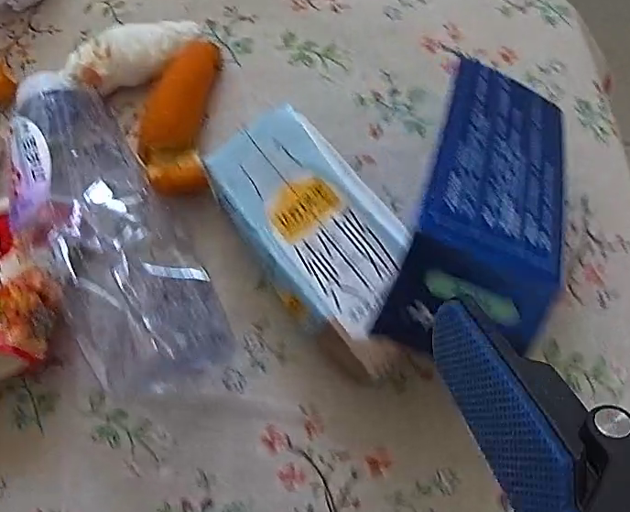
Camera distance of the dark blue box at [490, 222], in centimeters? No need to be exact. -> 18 centimeters
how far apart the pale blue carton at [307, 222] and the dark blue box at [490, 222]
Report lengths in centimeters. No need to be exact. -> 8 centimeters
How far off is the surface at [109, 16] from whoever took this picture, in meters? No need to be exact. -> 0.31 meters
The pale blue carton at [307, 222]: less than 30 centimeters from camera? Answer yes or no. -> yes
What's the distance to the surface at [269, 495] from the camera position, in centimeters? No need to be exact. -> 22 centimeters
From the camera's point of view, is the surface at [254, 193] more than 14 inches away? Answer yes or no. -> no
